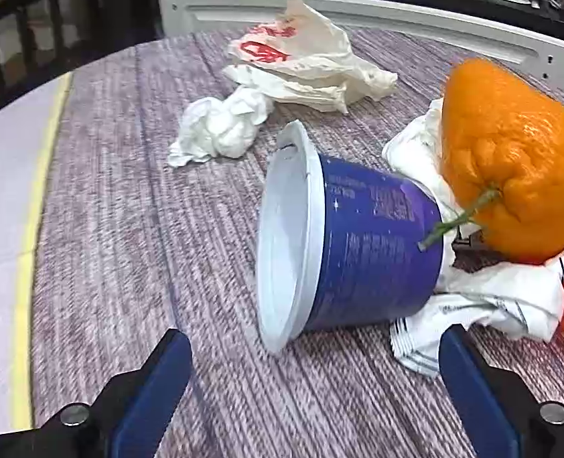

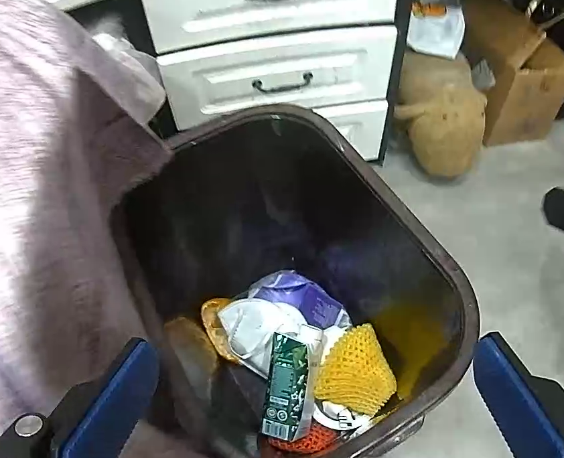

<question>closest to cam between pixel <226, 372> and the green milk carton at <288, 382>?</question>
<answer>green milk carton at <288, 382></answer>
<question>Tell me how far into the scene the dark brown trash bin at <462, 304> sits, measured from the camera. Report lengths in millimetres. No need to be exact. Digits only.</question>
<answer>258</answer>
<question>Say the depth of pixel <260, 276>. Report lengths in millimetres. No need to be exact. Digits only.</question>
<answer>582</answer>
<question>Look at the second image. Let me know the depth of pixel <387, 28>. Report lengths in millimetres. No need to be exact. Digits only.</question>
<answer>662</answer>
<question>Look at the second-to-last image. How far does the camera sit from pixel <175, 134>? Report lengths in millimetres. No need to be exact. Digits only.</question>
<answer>314</answer>
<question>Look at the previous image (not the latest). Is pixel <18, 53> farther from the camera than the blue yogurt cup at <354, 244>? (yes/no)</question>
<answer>yes</answer>
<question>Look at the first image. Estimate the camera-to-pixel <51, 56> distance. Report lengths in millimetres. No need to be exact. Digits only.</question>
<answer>1131</answer>
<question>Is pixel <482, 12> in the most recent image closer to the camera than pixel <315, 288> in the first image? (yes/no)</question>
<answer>no</answer>
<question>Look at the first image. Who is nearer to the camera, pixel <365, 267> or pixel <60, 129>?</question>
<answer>pixel <365, 267></answer>
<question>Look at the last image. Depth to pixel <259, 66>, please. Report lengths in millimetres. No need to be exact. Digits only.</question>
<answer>693</answer>
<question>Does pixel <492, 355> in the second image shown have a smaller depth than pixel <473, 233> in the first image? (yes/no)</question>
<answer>yes</answer>
